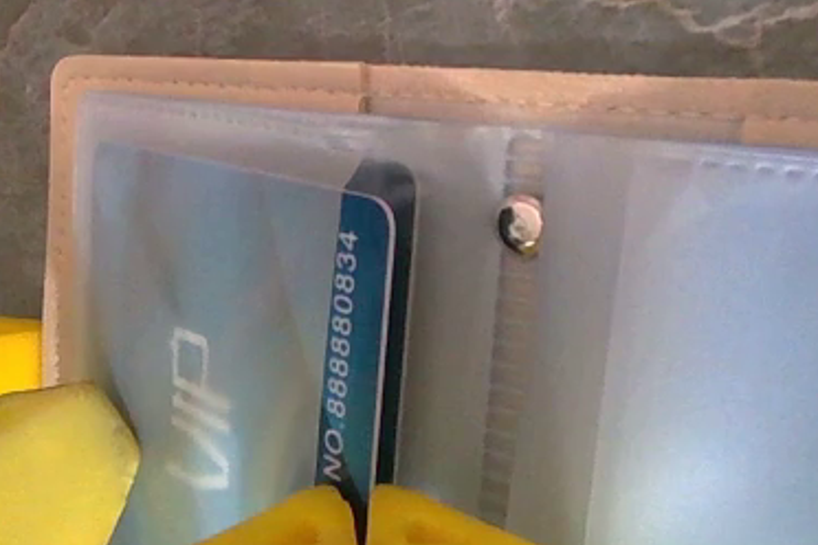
**Question:** Of the blue credit card at (363,328) or the snap stud, which would a right-moving sweep hit last?
**Answer:** the snap stud

**Question:** Listing them left to right as the camera sees them, which should I name first, the snap stud or the blue credit card at (363,328)?
**Answer:** the blue credit card

